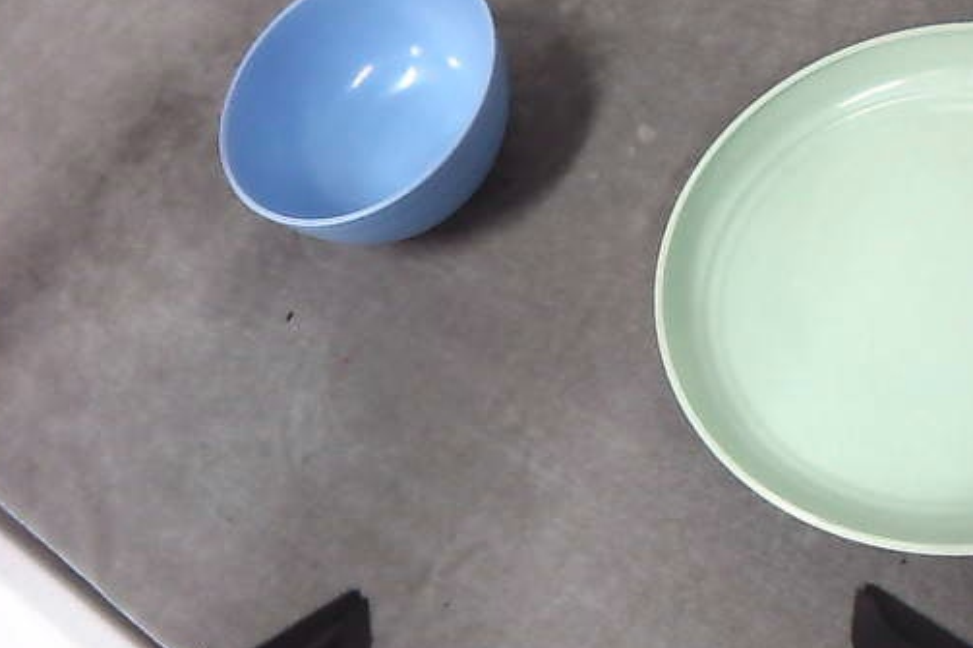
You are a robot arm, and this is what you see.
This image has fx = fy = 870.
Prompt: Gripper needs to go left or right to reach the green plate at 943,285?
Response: Right

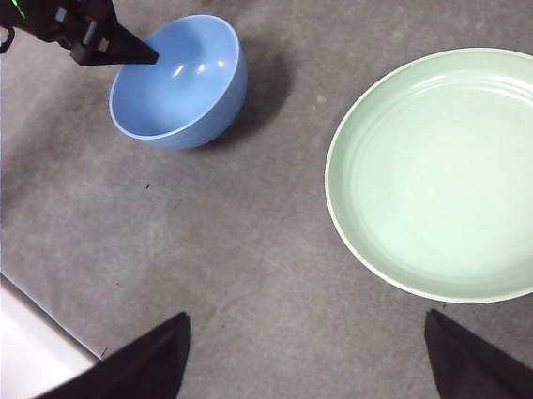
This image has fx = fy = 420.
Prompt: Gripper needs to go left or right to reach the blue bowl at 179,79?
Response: Left

